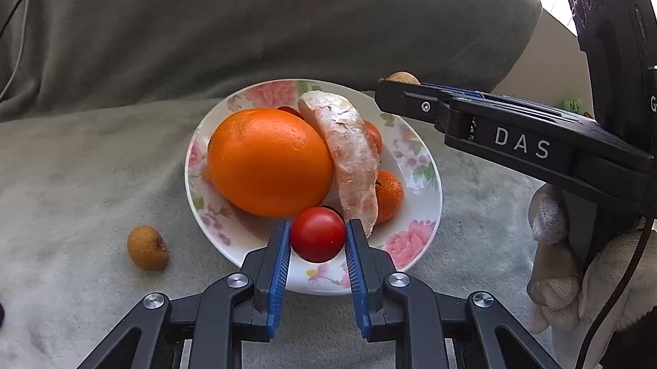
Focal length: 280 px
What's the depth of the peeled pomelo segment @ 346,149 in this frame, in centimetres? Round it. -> Approx. 16cm.
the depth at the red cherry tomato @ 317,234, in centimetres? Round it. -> Approx. 11cm.
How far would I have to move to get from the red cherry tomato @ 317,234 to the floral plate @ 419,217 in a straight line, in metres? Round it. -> Approx. 0.10m.
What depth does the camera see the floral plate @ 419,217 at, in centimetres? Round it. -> Approx. 18cm.
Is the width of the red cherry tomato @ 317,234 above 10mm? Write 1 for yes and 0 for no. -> 1
